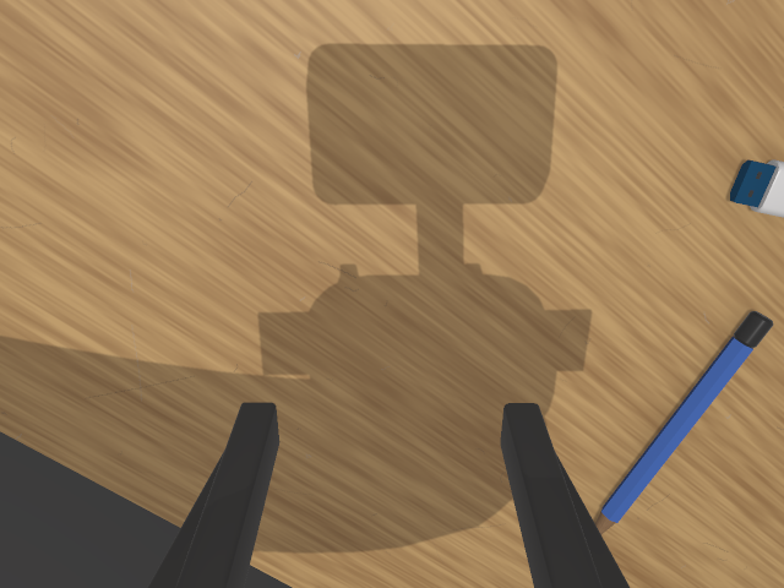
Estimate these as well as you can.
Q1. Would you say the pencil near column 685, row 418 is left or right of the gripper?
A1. right

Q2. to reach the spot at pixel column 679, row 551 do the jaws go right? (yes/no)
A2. yes

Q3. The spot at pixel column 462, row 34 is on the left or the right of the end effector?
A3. right

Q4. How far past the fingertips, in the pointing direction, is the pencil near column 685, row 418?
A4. 11.3 cm

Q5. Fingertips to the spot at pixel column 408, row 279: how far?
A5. 12.2 cm

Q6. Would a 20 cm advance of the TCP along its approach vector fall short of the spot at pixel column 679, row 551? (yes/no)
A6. no

